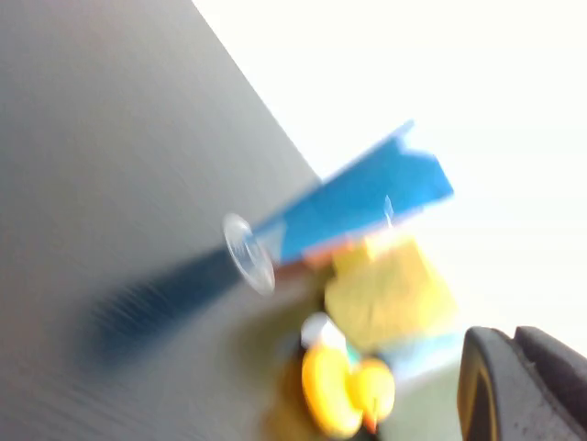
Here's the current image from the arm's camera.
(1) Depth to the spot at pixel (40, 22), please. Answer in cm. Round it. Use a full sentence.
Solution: The spot at pixel (40, 22) appears at a camera distance of 26 cm.
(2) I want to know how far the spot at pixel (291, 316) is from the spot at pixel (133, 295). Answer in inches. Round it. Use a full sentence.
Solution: From the spot at pixel (291, 316) to the spot at pixel (133, 295) it is 6 in.
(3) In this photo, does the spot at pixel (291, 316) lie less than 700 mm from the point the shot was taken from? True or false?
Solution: true
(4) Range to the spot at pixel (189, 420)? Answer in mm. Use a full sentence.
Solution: The distance from the camera to the spot at pixel (189, 420) is 208 mm.
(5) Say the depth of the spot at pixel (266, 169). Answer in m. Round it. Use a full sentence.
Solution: The spot at pixel (266, 169) has a depth from the camera of 0.50 m.
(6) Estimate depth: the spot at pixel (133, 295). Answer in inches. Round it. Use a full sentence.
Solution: The z-distance from the camera to the spot at pixel (133, 295) is 9 in.
